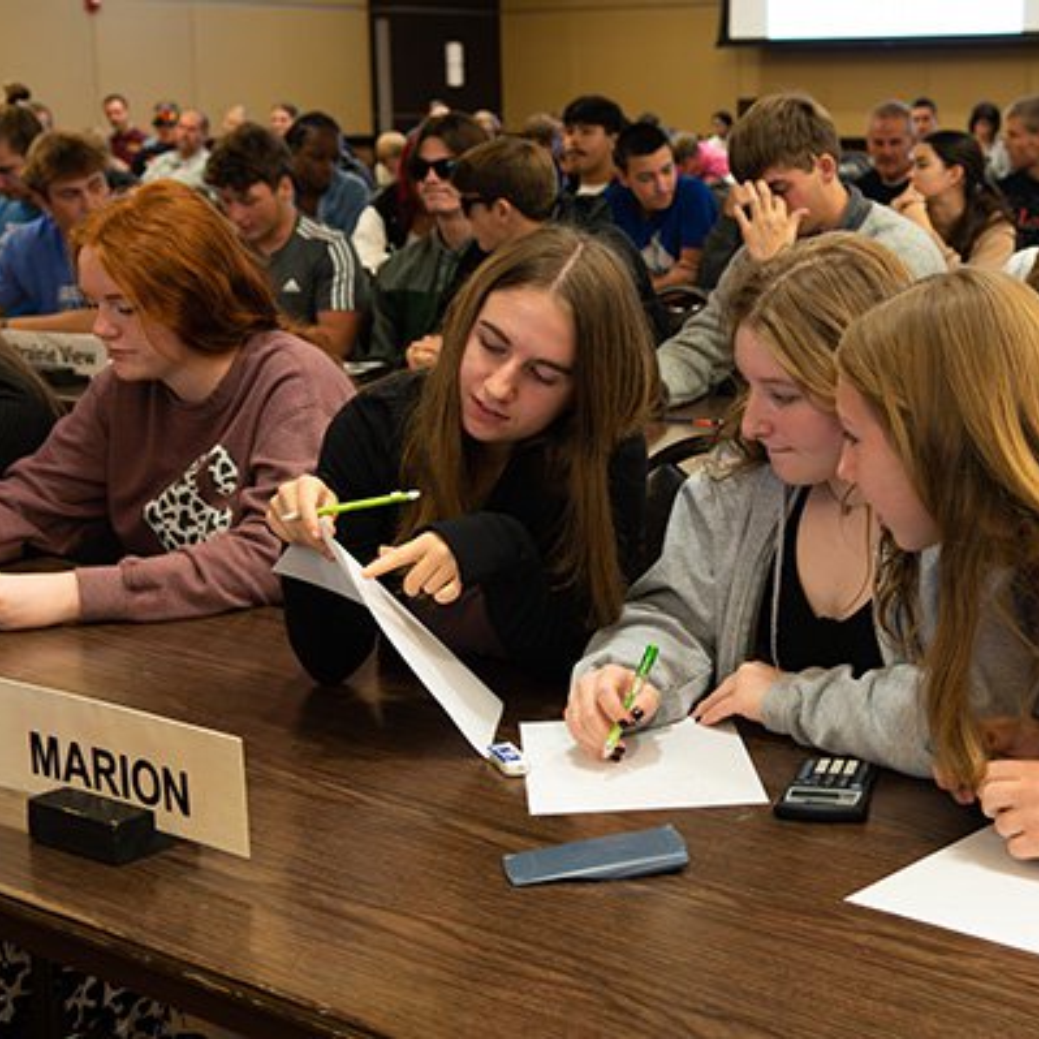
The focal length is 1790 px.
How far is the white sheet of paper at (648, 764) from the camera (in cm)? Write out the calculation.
Opposite edges: (522, 781), (756, 770)
True size ≈ 22.5 cm
Apparent size = √((756 − 522)² + (781 − 770)²) = 234 px
Distance from the camera = focal length × true size / apparent size = 1790 × 22.5 / 234 = 172.1 cm
